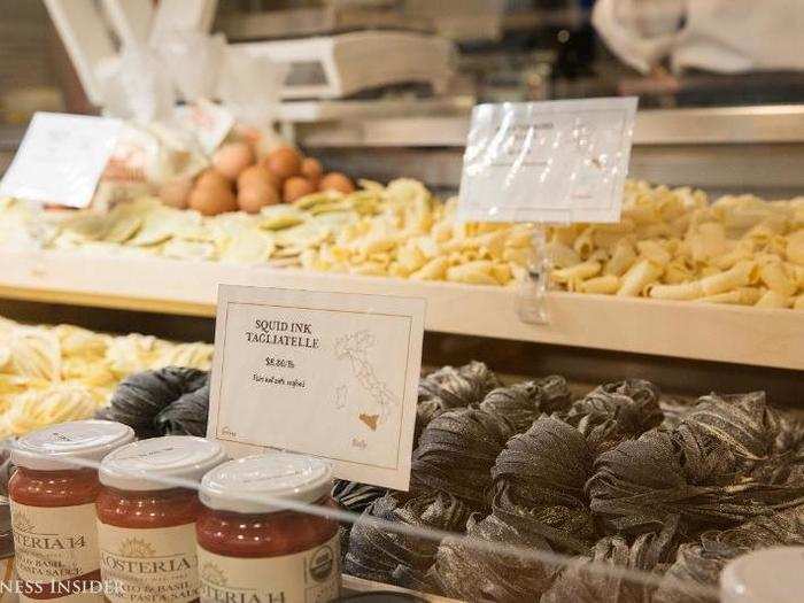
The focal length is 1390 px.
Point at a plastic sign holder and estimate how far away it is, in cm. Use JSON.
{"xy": [546, 172], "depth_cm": 119.3}
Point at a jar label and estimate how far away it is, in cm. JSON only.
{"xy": [272, 577], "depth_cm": 78.0}
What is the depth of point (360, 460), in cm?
88.3
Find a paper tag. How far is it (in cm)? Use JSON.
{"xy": [319, 377], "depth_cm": 89.8}
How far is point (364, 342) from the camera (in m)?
0.883
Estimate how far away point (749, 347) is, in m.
1.091
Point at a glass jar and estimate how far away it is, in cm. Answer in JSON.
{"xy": [61, 508], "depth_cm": 86.7}
